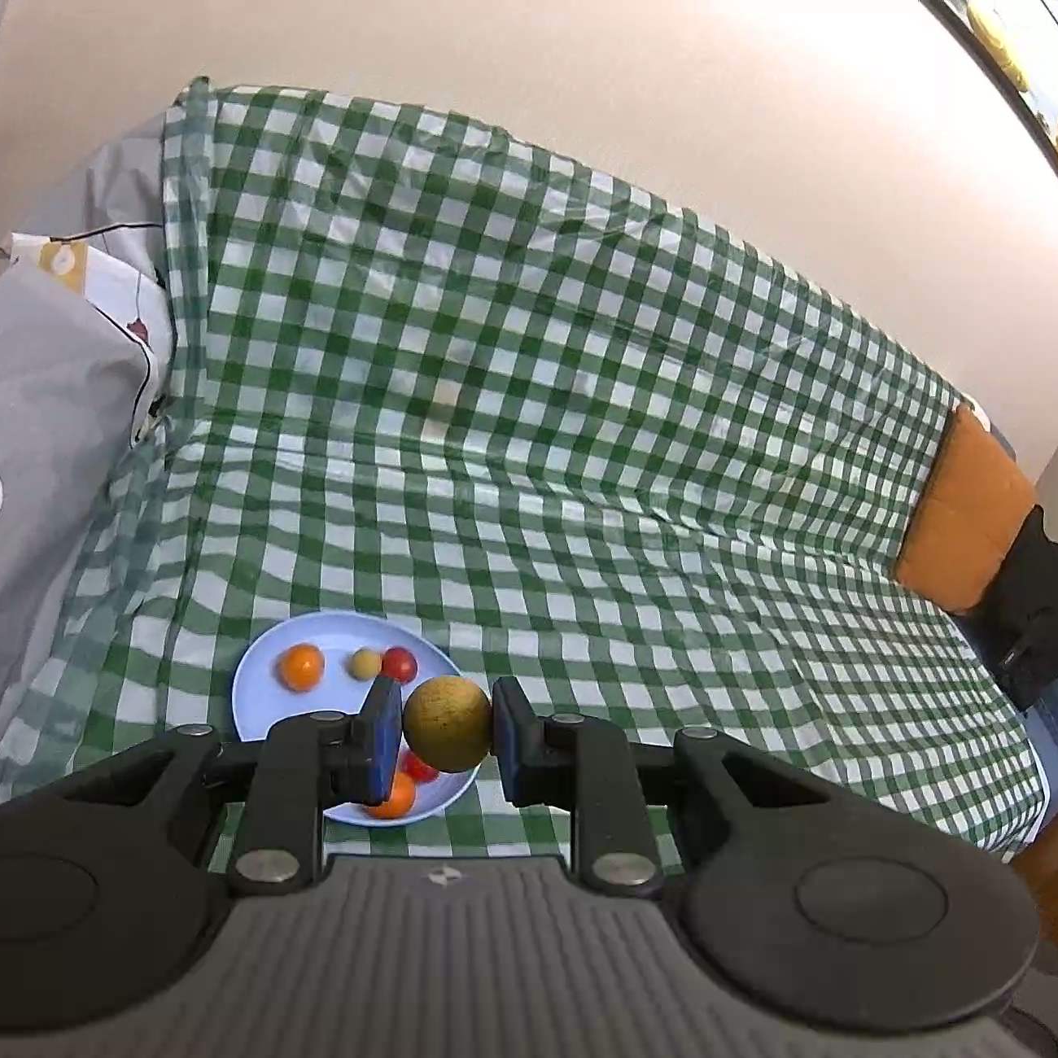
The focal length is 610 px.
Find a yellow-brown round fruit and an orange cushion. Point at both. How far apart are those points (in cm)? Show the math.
Yellow-brown round fruit: pixel (446, 714), depth ≈ 13.1 cm
Orange cushion: pixel (965, 519), depth ≈ 94.6 cm
Difference across the image ≈ 111.2 cm
Depth difference = 94.6 - 13.1 = 81.5 cm
Total distance = sqrt(difference across the image^2 + depth difference^2) = sqrt(111.2^2 + 81.5^2) = 137.9 cm
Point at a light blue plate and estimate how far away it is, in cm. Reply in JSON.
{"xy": [337, 633], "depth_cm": 50.4}
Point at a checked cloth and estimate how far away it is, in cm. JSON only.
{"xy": [482, 395], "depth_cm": 77.4}
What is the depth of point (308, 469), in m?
0.683
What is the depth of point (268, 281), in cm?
64.3
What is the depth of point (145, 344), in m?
0.546
